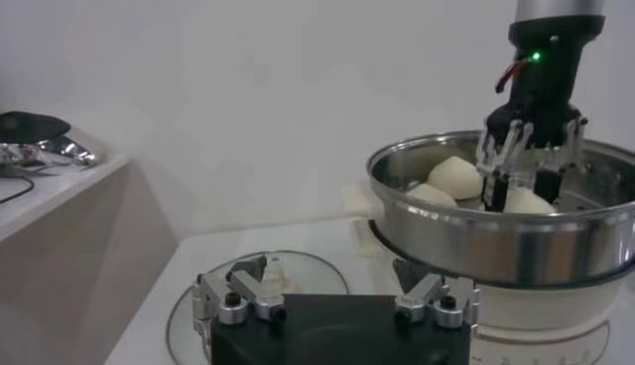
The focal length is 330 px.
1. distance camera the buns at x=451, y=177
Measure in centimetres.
Depth: 45.7 cm.
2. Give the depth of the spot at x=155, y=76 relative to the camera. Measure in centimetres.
Close to 63.8 cm.
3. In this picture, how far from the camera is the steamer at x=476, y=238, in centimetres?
Depth: 29.3 cm.
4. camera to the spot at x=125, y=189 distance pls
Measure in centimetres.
It's about 73.1 cm away.
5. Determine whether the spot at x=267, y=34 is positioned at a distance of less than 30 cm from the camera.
No.
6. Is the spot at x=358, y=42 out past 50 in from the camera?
No.
